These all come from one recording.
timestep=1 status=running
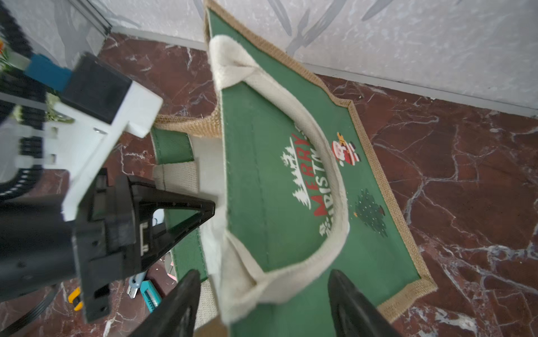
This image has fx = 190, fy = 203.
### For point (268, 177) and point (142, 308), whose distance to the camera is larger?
Point (142, 308).

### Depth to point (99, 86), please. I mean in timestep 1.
0.114m.

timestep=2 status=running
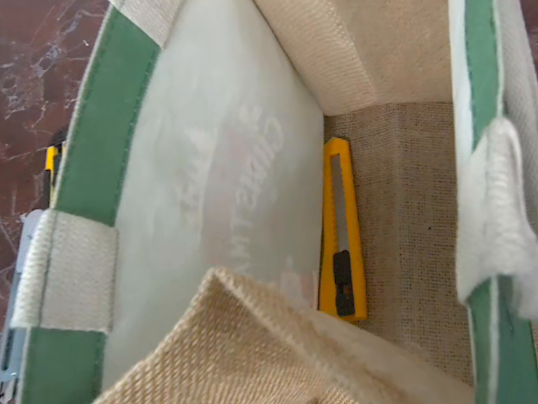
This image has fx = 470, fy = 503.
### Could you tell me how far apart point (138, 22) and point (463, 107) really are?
0.152m.

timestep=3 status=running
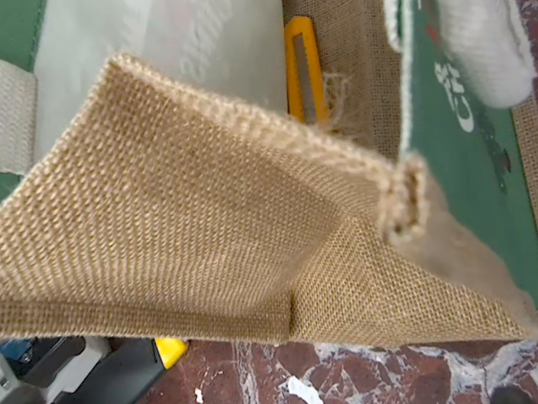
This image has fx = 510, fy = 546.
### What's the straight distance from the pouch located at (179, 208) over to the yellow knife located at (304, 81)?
0.210m.

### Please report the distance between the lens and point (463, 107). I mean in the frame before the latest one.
0.121m.

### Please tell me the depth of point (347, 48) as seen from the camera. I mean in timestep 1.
0.371m.

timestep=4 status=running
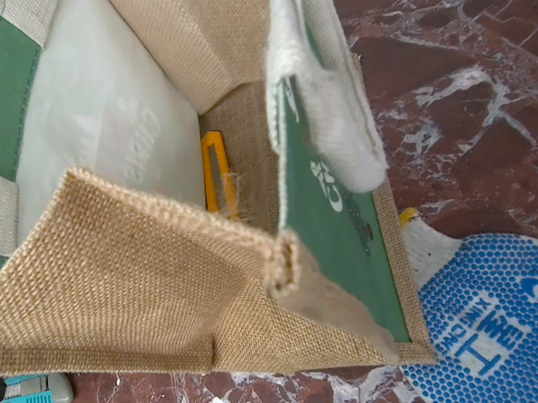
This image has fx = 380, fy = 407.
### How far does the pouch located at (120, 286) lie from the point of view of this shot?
0.162m.

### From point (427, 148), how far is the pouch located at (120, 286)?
0.272m.

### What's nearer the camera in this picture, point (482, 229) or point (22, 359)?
Point (22, 359).

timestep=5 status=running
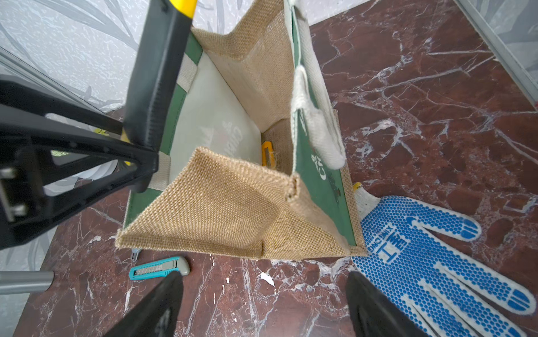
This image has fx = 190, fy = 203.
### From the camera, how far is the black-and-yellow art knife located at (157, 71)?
0.116m.

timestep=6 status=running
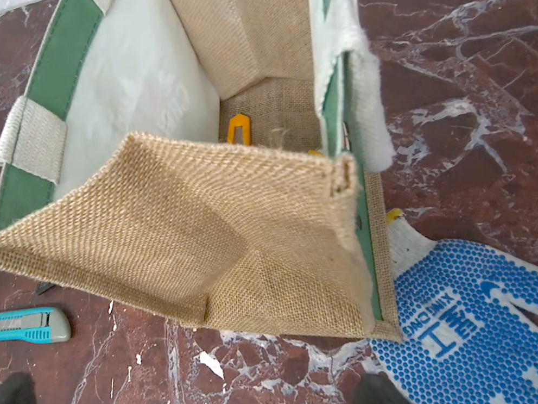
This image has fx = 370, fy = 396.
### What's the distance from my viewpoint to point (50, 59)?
0.190m.

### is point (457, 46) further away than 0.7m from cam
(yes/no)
No.

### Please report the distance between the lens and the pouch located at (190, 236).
0.217m.

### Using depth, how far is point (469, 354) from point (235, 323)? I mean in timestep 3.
0.131m.

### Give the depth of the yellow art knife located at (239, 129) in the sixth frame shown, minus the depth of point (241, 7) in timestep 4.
0.141m.

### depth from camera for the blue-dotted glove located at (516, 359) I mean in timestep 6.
0.306m.

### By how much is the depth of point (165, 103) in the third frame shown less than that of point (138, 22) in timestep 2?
0.068m.

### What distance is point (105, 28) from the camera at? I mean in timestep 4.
0.251m.

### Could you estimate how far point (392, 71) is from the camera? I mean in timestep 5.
0.380m.

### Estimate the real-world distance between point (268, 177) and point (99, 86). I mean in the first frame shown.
0.117m.

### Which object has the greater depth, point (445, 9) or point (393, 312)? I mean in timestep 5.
Point (445, 9).

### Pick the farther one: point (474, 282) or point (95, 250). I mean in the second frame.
Point (95, 250).

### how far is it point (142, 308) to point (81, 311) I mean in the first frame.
0.139m.

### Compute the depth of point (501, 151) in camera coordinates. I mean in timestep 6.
0.365m.

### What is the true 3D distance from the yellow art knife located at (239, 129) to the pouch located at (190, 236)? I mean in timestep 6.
0.211m.

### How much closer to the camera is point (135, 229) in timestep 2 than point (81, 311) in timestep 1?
0.161m.

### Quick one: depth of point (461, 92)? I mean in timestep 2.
0.123m.

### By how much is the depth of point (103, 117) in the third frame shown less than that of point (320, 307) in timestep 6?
0.173m.

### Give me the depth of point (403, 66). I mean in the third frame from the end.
0.372m.

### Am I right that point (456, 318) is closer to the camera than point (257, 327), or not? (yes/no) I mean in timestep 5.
Yes.

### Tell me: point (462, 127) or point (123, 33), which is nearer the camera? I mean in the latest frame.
Point (123, 33).

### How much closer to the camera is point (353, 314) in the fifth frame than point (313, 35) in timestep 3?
0.275m.

